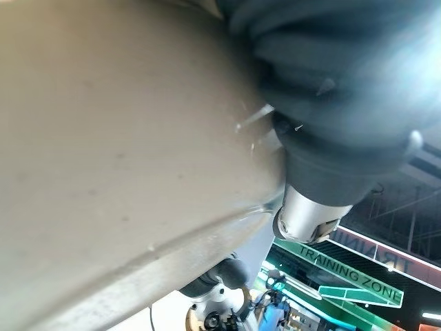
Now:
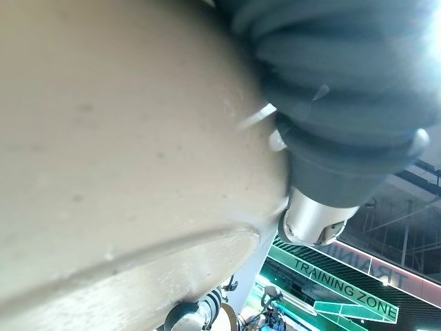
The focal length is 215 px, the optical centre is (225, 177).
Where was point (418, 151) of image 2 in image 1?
[413, 152]
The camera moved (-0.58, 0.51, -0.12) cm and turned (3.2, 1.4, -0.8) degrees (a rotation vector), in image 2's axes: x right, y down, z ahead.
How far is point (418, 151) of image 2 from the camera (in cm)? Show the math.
In image 1: (413, 152)
Lens distortion: small
Corrected for the turn = (413, 152) rotated by (-3.2, -1.4, 0.8) degrees = (403, 167)
Disparity in y = 167 - 151 = 16 px
Pixels from centre = 167 - 177 = -10 px
Depth = (focal length × move down - pixels from centre × move ahead) / disparity = (215 × 0.51 - (-10) × (-0.12)) / 16 = (109.65 - 1.2) / 16 = 108.45 / 16 = 6.8 cm
